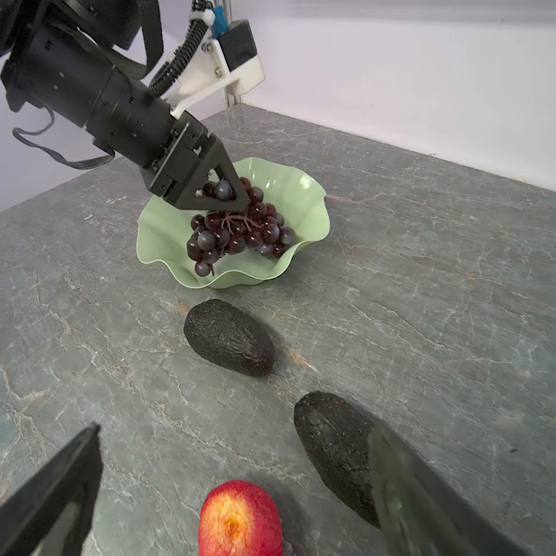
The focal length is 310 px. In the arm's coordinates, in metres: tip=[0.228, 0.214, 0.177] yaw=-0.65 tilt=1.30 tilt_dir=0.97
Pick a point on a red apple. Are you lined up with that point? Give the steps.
Red apple: pixel (239, 529)
Spot straight below the gripper: (260, 530)
Gap right in the picture ≈ -0.012 m
Gap up in the picture ≈ 0.001 m
Picture right, in the arm's axes = (cos(yaw), sin(yaw)) = (cos(-0.65), sin(-0.65)) = (0.796, -0.605)
Picture up, in the arm's axes = (-sin(yaw), cos(yaw)) = (0.605, 0.796)
Move = gap right * picture right + gap up * picture up = -0.012 * (0.796, -0.605) + 0.001 * (0.605, 0.796) = (-0.009, 0.008) m
New position = tip + move = (0.228, 0.214) + (-0.009, 0.008) = (0.219, 0.222) m
Distance to move = sqrt((-0.009)^2 + 0.008^2) = 0.012 m
Lined up (within 0.02 m)? 0.012 < 0.02, so yes
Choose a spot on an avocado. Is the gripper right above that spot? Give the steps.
Avocado: pixel (224, 334)
Spot straight below the gripper: (260, 530)
Gap right in the picture ≈ -0.022 m
Gap up in the picture ≈ 0.128 m
Picture right, in the arm's axes = (cos(yaw), sin(yaw)) = (cos(-0.65), sin(-0.65)) = (0.796, -0.605)
Picture up, in the arm's axes = (-sin(yaw), cos(yaw)) = (0.605, 0.796)
Move = gap right * picture right + gap up * picture up = -0.022 * (0.796, -0.605) + 0.128 * (0.605, 0.796) = (0.060, 0.115) m
New position = tip + move = (0.228, 0.214) + (0.060, 0.115) = (0.288, 0.329) m
Distance to move = sqrt(0.060^2 + 0.115^2) = 0.130 m
Lined up (within 0.02 m)? 0.130 >= 0.02, so no
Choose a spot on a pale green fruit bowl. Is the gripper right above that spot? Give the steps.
Pale green fruit bowl: pixel (289, 186)
Spot straight below the gripper: (260, 530)
Gap right in the picture ≈ 0.063 m
Gap up in the picture ≈ 0.334 m
Picture right, in the arm's axes = (cos(yaw), sin(yaw)) = (cos(-0.65), sin(-0.65)) = (0.796, -0.605)
Picture up, in the arm's axes = (-sin(yaw), cos(yaw)) = (0.605, 0.796)
Move = gap right * picture right + gap up * picture up = 0.063 * (0.796, -0.605) + 0.334 * (0.605, 0.796) = (0.252, 0.228) m
New position = tip + move = (0.228, 0.214) + (0.252, 0.228) = (0.480, 0.442) m
Distance to move = sqrt(0.252^2 + 0.228^2) = 0.340 m
Lined up (within 0.02 m)? 0.340 >= 0.02, so no
